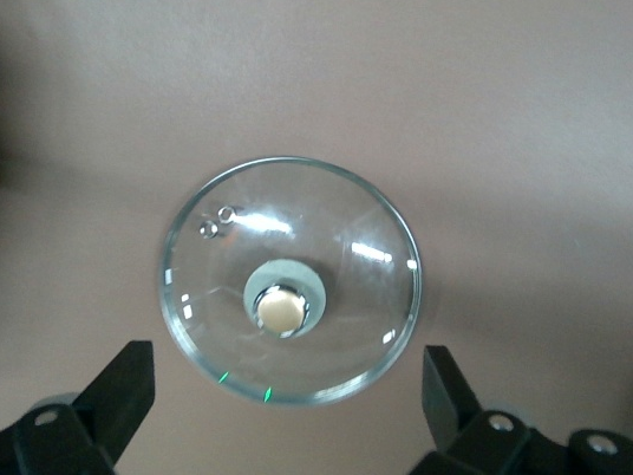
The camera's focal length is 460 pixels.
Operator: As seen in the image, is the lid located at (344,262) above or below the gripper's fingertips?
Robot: above
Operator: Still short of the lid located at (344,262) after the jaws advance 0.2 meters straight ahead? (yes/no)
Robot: yes
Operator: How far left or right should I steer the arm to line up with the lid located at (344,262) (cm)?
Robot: right by 3.4
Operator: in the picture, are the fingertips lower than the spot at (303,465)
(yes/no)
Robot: no
